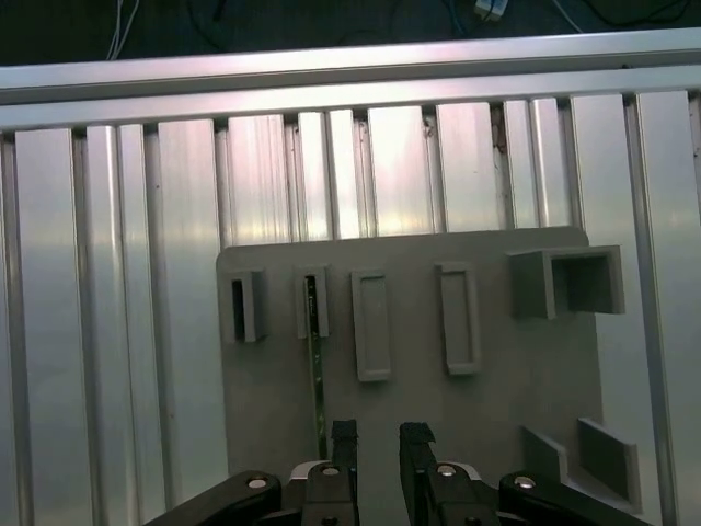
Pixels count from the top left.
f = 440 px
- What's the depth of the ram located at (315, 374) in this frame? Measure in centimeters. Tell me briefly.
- The depth is 22.8 cm.
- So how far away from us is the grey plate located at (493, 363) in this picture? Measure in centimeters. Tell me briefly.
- It's about 23.7 cm away.
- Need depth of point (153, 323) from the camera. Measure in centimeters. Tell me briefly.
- That's 24.1 cm.
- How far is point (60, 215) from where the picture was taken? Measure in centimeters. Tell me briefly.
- 24.1 cm from the camera.
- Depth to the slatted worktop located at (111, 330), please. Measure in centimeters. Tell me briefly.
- The depth is 23.9 cm.
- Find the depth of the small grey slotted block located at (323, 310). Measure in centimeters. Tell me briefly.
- 21.5 cm.
